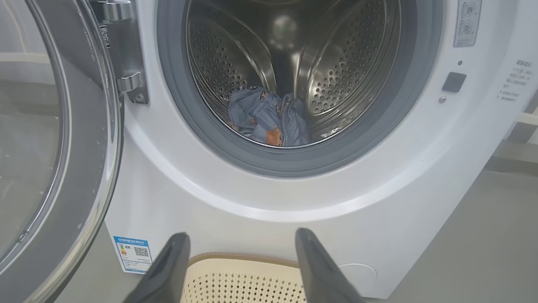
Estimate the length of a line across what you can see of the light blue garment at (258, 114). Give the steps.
True size ≈ 15.8 cm
Opposite edges: (229, 108), (306, 124)
Size in the image = √((306 - 229)² + (124 - 108)²) = 79 px
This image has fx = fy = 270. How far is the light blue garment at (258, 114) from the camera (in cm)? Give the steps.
Distance = focal length · true size / size in the image = 270 · 15.8 / 79 = 54.0 cm
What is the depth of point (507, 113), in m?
0.308
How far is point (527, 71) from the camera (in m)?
0.279
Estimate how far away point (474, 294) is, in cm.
59.8
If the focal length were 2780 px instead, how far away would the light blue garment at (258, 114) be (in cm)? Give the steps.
Distance = focal length · true size / size in the image = 2780 · 15.8 / 79 = 556.0 cm
